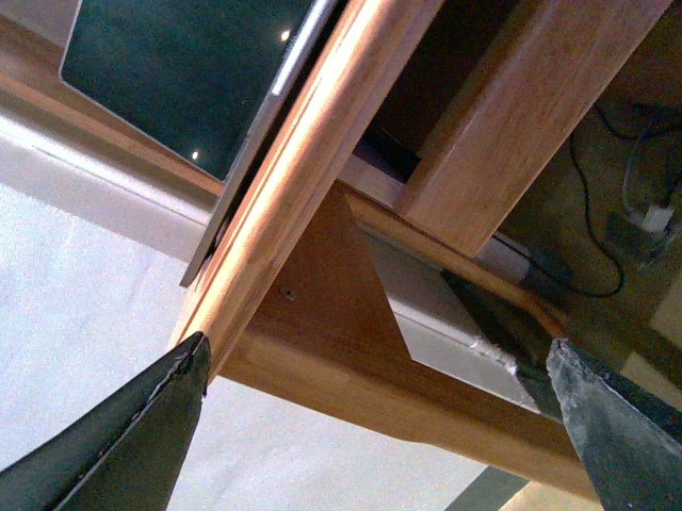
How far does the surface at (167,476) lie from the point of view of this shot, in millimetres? 82 mm
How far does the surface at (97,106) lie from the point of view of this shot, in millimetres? 430 mm
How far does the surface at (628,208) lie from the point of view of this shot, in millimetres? 810 mm
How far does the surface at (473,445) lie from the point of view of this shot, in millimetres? 292 mm
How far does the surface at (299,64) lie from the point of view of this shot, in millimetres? 193 mm
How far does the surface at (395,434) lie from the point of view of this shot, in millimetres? 278 mm
